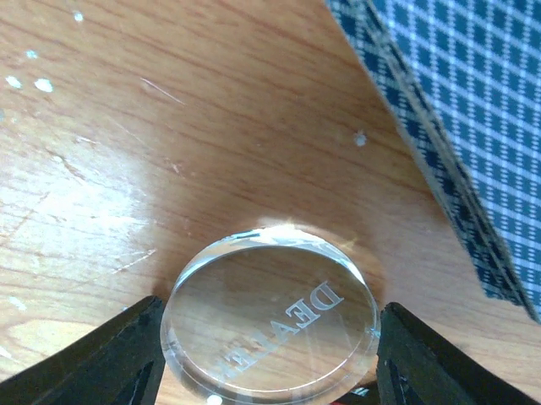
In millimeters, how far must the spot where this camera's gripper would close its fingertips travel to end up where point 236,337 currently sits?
13

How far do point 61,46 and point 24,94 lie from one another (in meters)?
0.01

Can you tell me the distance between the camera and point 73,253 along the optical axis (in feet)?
0.29

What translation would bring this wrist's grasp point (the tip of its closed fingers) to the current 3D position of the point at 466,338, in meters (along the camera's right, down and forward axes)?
(0.061, 0.011, 0.008)

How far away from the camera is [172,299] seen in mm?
90

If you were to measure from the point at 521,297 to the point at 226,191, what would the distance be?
0.214ft

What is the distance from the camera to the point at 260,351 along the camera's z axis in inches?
3.86

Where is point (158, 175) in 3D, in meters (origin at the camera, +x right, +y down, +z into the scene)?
(-0.028, -0.006, 0.082)

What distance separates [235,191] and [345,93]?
0.116 ft

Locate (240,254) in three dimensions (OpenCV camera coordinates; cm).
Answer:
(-0.8, 1.4, 8.6)

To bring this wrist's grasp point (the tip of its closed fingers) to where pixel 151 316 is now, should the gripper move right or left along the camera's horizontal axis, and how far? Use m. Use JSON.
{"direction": "left", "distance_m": 0.031}

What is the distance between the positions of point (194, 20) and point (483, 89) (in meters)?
0.06

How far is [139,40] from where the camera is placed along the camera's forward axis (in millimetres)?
71

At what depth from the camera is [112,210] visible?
8.5 centimetres

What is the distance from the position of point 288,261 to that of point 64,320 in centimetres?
6.9

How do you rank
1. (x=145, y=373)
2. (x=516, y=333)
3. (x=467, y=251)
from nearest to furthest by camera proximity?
(x=467, y=251) → (x=145, y=373) → (x=516, y=333)

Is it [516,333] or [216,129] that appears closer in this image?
[216,129]

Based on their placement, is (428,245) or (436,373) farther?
(428,245)

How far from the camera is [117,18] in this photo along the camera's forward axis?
6.9 cm

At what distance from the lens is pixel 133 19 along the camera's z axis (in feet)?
0.23

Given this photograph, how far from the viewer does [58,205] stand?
0.275ft

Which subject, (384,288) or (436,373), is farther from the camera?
(384,288)

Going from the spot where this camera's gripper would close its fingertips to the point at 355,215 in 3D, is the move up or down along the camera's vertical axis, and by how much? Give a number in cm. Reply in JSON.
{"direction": "up", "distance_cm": 2.9}

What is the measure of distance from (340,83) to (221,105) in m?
0.03

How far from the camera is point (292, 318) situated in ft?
0.31

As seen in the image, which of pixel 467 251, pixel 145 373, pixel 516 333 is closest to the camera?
pixel 467 251

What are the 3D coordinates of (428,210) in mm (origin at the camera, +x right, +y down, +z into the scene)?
(42, 3, 88)
